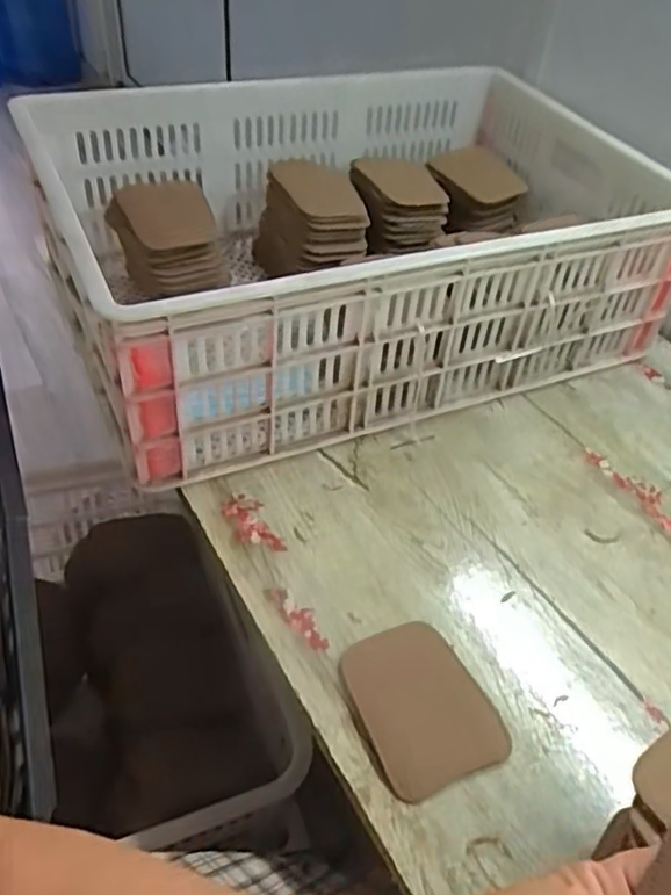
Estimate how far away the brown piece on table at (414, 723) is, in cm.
51.1
